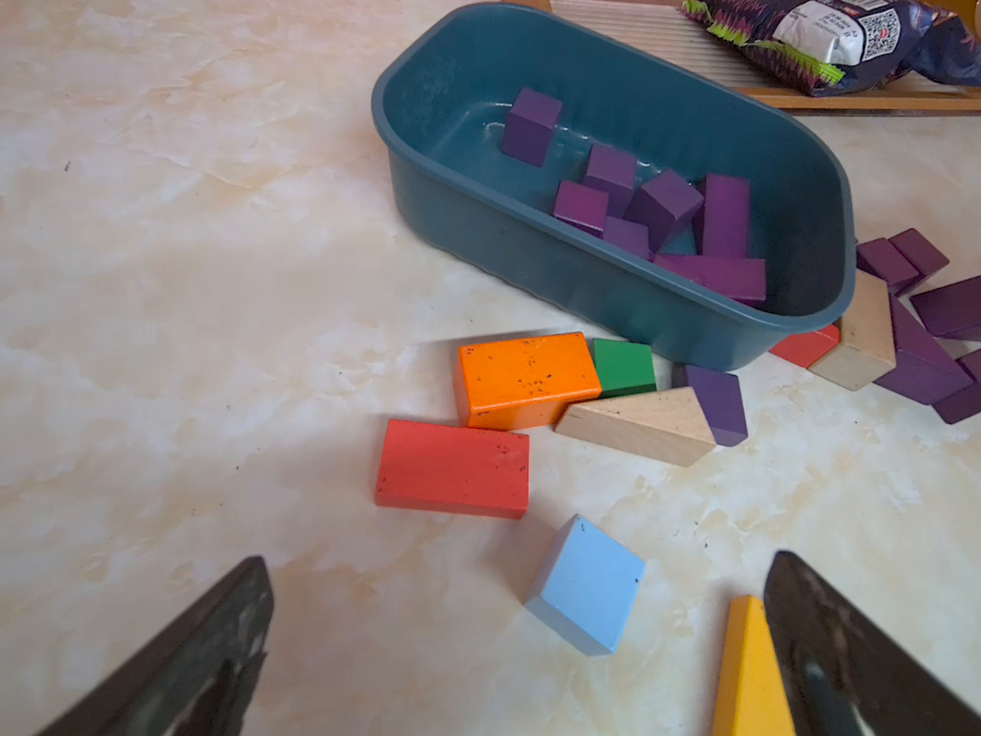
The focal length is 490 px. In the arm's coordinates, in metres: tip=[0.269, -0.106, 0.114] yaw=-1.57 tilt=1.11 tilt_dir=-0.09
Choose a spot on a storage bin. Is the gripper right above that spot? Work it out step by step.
Storage bin: pixel (540, 259)
Spot straight below the gripper: (461, 626)
Error right in the image ≈ 0.025 m
Error up in the image ≈ 0.134 m
Image right, in the arm's axes = (cos(yaw), sin(yaw)) = (cos(-1.57), sin(-1.57)) = (0.001, -1.000)
Image up, in the arm's axes = (-sin(yaw), cos(yaw)) = (1.000, 0.001)
Move = error right × image right + error up × image up = 0.025 × (0.001, -1.000) + 0.134 × (1.000, 0.001) = (0.134, -0.025) m
Target = tip + move = (0.269, -0.106) + (0.134, -0.025) = (0.403, -0.131) m
Distance to move = √(0.134² + (-0.025)²) = 0.136 m
Lined up (within 0.02 m)? 0.136 ≥ 0.02, so no
